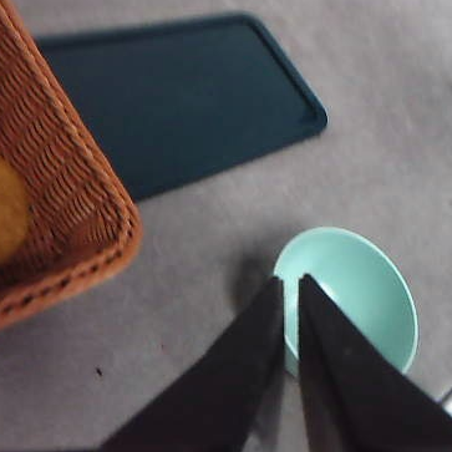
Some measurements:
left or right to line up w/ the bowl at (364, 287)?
right

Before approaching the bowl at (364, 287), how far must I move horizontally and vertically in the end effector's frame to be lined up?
right by 2.2 inches / down by 7.3 inches

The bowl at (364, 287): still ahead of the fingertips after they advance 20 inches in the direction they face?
no

